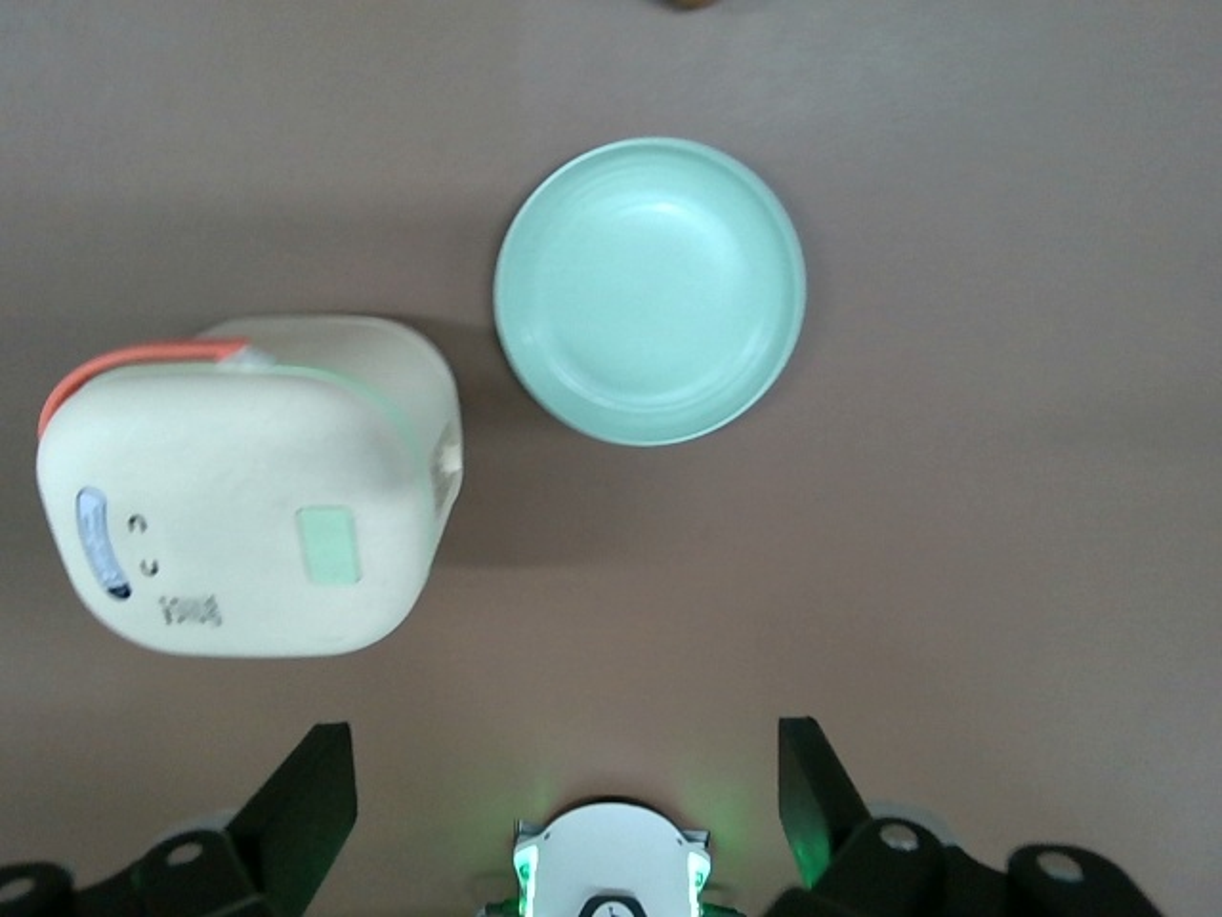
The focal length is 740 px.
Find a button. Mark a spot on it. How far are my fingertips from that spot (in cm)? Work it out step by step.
Where the fingertips would meet: at (573, 712), depth ~ 15.5 cm
Button: at (333, 545), depth ~ 36.8 cm
Ahead = object depth - fingertip depth = 36.8 - 15.5 = 21.3 cm
Right of the fingertips ~ -13.4 cm
Down from the fingertips ~ -1.0 cm
Distance = sqrt(ahead**2 + right**2 + down**2) = sqrt(21.3**2 + (-13.4)**2 + (-1.0)**2) = 25.2 cm
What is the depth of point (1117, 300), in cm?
50.1
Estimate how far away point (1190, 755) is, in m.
0.667
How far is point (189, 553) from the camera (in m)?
0.368
